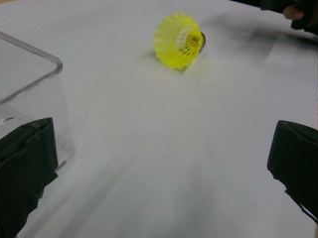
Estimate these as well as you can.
How do the surface at <297, 13> and the shuttlecock at <178, 40> compare, which is closer to the camera?
the shuttlecock at <178, 40>

Is the surface at <143, 48> less than 200mm out from the lens? Reply YES or NO.
NO

Estimate the camera's range to the surface at <303, 134>. (Unit: mm)
about 78mm

Estimate the real-world distance between the surface at <305, 113> and the shuttlecock at <178, 40>. (Unit: mm)
about 171mm

How much more remote from the camera is the surface at <260, 112> than the surface at <98, 217>? (Unit: mm)
about 104mm

Length of the straight line joining the surface at <297, 13> and the surface at <303, 134>? (Unit: mm)
about 368mm

farther from camera: the surface at <305, 113> or the surface at <209, 15>?
the surface at <209, 15>

How far apart, point to point, are the surface at <143, 48> and the surface at <260, 112>? (Unit: mm)
about 174mm

